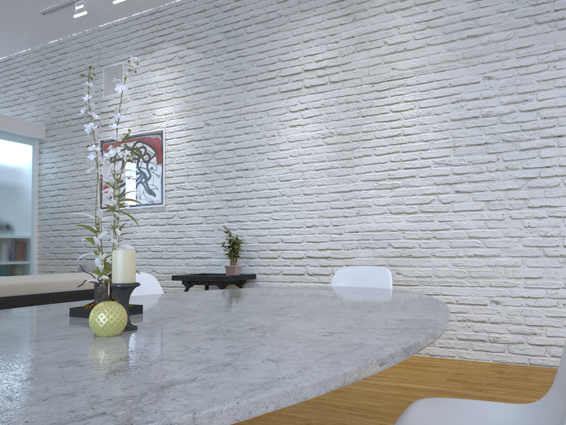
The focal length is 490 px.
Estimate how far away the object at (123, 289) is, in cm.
91.0
